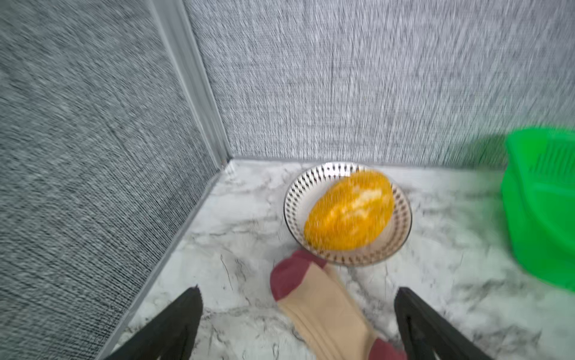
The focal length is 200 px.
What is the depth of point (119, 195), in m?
0.319
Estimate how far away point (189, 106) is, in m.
0.429
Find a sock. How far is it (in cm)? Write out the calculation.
Position in the image: (310, 294)
Edges: (306, 341), (353, 301)
Span in the image = √((353 − 306)² + (341 − 301)²) = 62 px
Real span ≈ 6.8 cm
Distance = focal length × real span ÷ span in the image = 200 × 6.8 ÷ 62 = 21.9 cm
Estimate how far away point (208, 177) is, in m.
0.465
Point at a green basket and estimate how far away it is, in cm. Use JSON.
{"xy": [530, 195], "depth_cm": 24.6}
